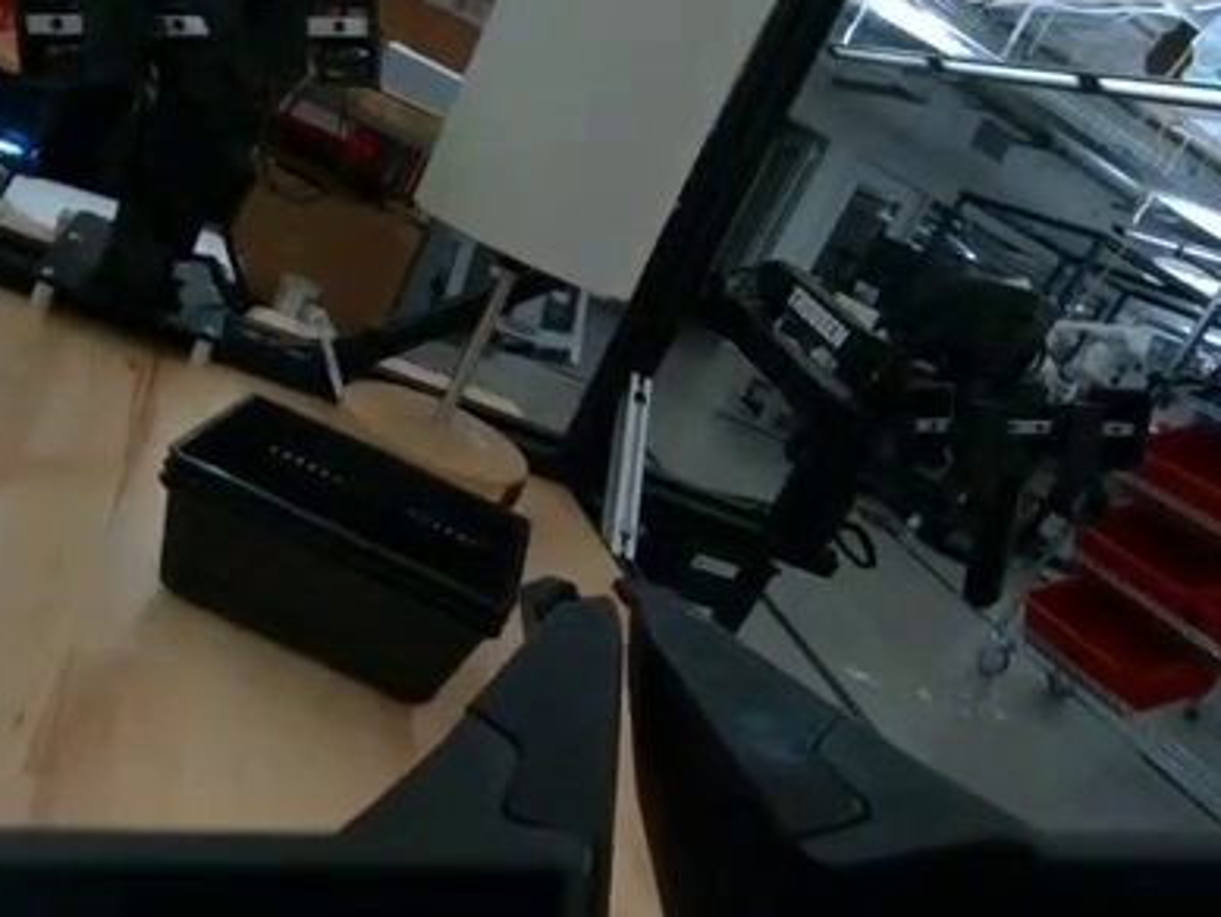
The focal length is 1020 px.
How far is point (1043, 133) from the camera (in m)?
4.647
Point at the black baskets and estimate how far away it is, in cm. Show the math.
Pixel: (349, 541)
Endpoints: (161, 468), (504, 622)
Apparent span = sqrt((504 - 161)**2 + (622 - 468)**2) = 376 px
Real span ~ 15.5 cm
Depth = focal length * real span / apparent span = 1020 * 15.5 / 376 = 42.0 cm
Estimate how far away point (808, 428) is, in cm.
85.8
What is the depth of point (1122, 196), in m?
4.554
